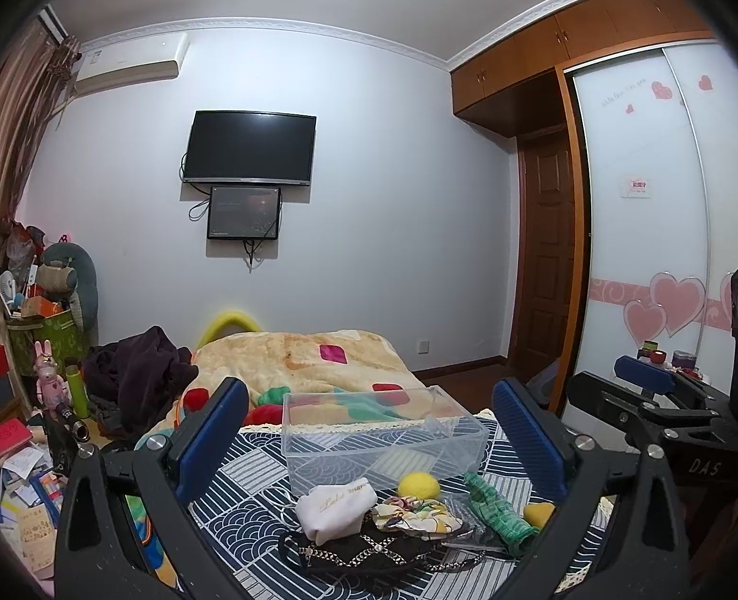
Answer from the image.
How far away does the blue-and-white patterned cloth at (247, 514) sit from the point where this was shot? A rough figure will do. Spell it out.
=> twenty-four centimetres
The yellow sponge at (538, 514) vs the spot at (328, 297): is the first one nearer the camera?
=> yep
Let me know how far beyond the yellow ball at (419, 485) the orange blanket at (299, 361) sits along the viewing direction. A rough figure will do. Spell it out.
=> fifty-six centimetres
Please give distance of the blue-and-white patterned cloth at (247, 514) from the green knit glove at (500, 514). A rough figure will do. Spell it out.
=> twenty-seven centimetres
